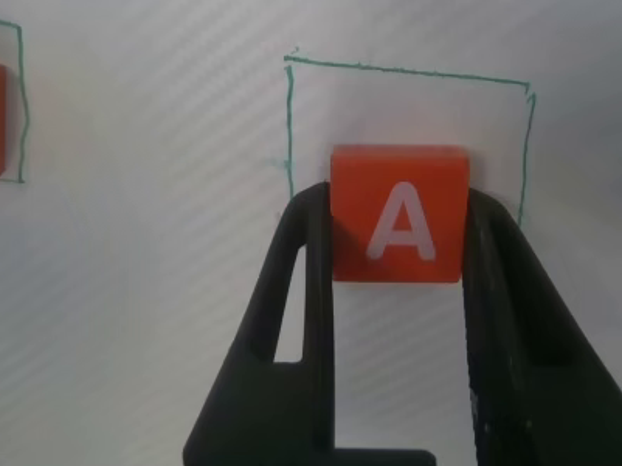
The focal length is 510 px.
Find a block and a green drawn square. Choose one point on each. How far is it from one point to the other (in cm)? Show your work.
Block: pixel (399, 215), depth ≈ 11.2 cm
Green drawn square: pixel (408, 72), depth ≈ 11.4 cm
Offset in the image plane ≈ 3.3 cm
Depth offset = 11.4 − 11.2 = 0.2 cm
Distance = √(offset in the image plane² + depth offset²) = √(3.3² + 0.2²) = 3.3 cm
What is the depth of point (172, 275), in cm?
14.0
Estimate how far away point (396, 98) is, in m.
0.117
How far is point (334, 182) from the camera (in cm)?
11.1
